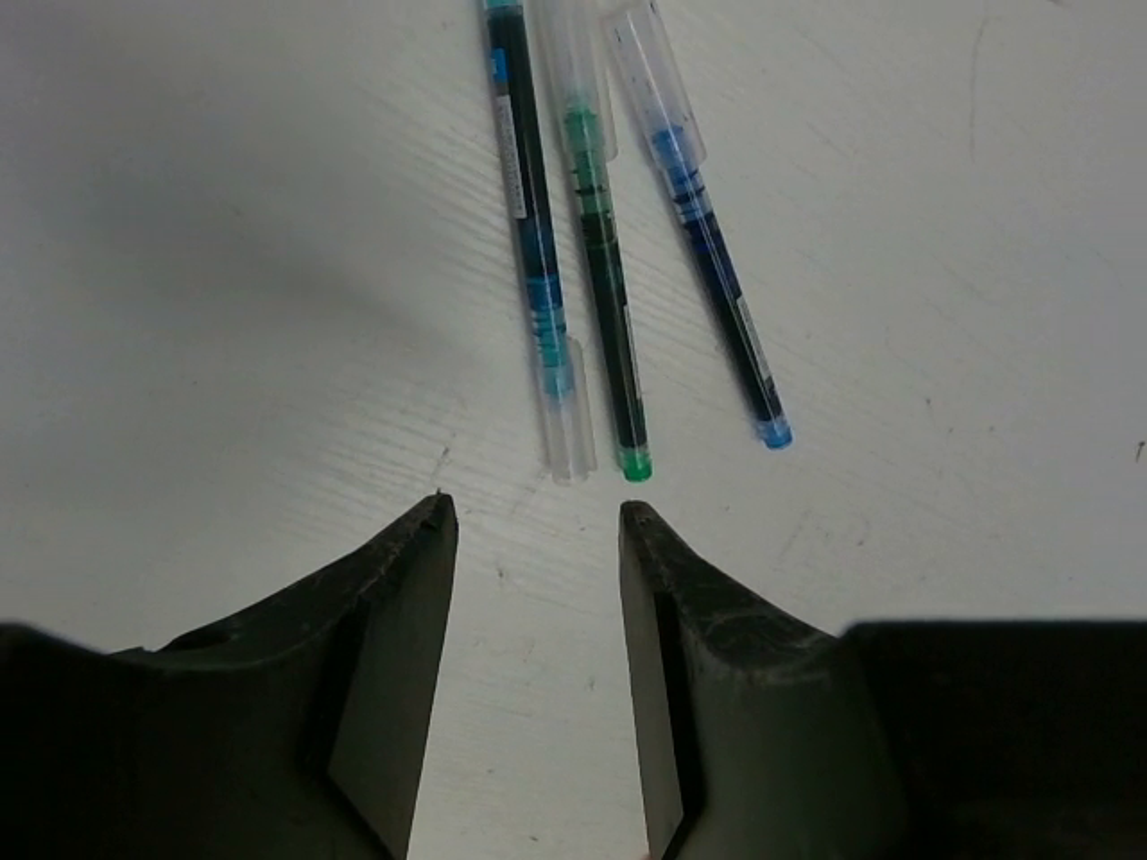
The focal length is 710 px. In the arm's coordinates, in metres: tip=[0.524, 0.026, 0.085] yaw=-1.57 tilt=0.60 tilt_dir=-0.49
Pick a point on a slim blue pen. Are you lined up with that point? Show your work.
Slim blue pen: at (635, 31)
Where the gripper would land if lowered straight down: (472, 412)
Gap right in the image: about 0.047 m
Gap up in the image: about 0.103 m
Image right, in the arm's axes = (cos(yaw), sin(yaw)) = (cos(-1.57), sin(-1.57)) = (0.001, -1.000)
Image up, in the arm's axes = (-sin(yaw), cos(yaw)) = (1.000, 0.001)
Move = gap right * image right + gap up * image up = 0.047 * (0.001, -1.000) + 0.103 * (1.000, 0.001) = (0.103, -0.047) m
Goal = tip + move = (0.524, 0.026) + (0.103, -0.047) = (0.627, -0.021) m
Distance to move = sqrt(0.103^2 + (-0.047)^2) = 0.113 m
Lined up (within 0.02 m)? 0.113 >= 0.02, so no
